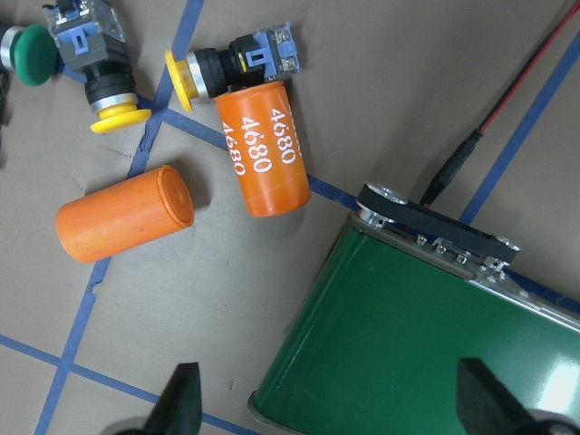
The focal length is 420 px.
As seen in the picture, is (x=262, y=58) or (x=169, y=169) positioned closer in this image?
(x=262, y=58)

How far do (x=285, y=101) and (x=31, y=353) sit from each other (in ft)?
1.014

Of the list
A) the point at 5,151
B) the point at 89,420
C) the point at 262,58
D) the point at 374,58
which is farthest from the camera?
the point at 89,420

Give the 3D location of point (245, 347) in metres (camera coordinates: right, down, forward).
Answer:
(-0.040, 0.109, 0.357)

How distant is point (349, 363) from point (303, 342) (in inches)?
1.35

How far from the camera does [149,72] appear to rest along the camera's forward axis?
0.289m

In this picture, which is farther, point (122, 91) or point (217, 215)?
point (217, 215)

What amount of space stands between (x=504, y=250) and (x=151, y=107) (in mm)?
262

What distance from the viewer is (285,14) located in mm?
277

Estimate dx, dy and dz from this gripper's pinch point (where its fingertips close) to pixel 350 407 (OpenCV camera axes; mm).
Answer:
(27, 71, 126)

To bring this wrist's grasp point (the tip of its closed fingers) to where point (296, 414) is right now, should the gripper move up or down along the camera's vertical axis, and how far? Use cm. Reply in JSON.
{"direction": "down", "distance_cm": 7.6}

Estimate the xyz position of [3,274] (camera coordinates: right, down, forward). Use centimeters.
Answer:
(-23.4, 4.4, 33.8)

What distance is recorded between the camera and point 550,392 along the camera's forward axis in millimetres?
284

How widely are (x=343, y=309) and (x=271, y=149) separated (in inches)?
4.28

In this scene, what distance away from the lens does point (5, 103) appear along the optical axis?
11.65 inches

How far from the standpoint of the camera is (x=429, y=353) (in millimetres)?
274

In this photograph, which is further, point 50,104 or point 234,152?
point 50,104

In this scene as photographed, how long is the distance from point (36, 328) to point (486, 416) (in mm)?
360

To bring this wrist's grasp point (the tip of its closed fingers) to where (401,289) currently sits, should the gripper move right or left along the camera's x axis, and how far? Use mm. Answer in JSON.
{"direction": "right", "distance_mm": 55}

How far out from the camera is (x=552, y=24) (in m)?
0.276

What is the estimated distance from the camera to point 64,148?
0.305 meters

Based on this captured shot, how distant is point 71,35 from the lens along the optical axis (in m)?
0.249

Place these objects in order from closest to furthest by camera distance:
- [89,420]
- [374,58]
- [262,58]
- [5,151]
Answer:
[262,58]
[374,58]
[5,151]
[89,420]

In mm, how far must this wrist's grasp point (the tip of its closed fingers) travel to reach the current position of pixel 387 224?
121

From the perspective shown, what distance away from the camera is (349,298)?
0.259 metres

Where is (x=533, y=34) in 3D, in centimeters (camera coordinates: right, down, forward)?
(16.0, -12.2, 27.7)

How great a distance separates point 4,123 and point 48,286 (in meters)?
0.131
